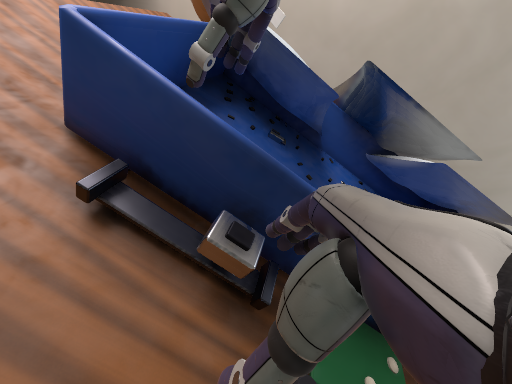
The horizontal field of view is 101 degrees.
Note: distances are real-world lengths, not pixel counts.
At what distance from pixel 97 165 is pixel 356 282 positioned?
1.242 ft

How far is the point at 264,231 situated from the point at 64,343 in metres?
0.250

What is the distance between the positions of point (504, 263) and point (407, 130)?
770 millimetres

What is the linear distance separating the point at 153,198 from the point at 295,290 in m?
0.314

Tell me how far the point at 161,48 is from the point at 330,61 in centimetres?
100.3

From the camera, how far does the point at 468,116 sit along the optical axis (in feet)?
3.554

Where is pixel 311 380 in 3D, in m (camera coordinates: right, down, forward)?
(0.055, 0.186, 0.210)

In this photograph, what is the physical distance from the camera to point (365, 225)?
74 mm

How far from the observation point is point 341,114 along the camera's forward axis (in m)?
0.745

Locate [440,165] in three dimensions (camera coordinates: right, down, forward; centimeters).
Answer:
(47.3, -6.8, 54.4)

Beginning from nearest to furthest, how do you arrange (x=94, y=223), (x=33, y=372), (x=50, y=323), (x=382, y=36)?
(x=33, y=372) < (x=50, y=323) < (x=94, y=223) < (x=382, y=36)

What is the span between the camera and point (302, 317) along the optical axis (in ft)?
0.255

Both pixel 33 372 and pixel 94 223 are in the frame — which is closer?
pixel 33 372

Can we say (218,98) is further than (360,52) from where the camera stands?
No

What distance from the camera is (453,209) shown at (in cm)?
73.5

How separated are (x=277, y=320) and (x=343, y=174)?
0.794m

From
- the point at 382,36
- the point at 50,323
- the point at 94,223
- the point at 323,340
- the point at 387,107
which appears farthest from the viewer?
the point at 382,36

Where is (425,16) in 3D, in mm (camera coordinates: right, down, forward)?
(742, -768, 929)

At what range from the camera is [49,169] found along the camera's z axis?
0.929ft

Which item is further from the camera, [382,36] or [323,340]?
[382,36]

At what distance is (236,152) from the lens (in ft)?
0.884

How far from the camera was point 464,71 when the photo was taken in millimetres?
993

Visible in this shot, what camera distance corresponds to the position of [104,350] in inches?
8.23
